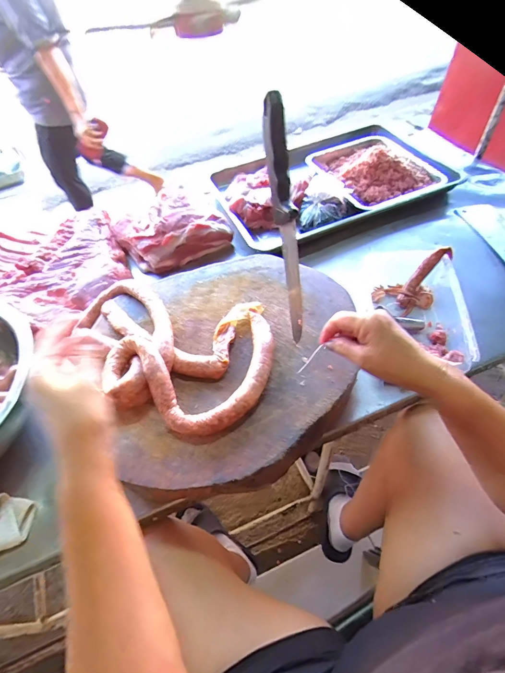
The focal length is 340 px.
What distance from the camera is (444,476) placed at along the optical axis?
1.615 feet

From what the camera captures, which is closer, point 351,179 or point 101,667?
point 101,667

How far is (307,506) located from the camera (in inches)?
40.68

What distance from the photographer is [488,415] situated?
358 mm

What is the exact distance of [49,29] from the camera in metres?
1.214

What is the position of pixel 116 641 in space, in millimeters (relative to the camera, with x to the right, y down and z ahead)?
(-98, 221, 249)

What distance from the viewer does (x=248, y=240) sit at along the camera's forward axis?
0.786 m

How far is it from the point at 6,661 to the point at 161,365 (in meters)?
1.076

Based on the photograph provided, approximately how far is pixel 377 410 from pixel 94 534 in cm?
42.9

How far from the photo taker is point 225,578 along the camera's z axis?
1.534ft

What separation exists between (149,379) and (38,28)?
1.501 metres

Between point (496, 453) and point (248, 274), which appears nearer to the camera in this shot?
point (496, 453)

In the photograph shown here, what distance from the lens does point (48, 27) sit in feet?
3.973

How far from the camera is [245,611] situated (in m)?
0.439

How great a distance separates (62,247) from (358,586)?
1.170 m

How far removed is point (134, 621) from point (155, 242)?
66.7cm

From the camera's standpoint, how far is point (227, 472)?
1.369 feet

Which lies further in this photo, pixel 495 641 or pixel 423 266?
pixel 423 266

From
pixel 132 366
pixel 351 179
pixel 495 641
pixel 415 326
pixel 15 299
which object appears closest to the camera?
pixel 495 641

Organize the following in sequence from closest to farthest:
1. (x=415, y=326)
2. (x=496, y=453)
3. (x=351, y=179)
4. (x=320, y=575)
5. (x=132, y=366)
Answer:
(x=496, y=453)
(x=132, y=366)
(x=415, y=326)
(x=351, y=179)
(x=320, y=575)

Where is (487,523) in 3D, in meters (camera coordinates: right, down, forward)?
(0.309, 0.246, 0.452)

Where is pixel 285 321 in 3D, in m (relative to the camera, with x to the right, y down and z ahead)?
(0.054, -0.025, 0.565)

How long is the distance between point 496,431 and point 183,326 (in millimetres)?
438
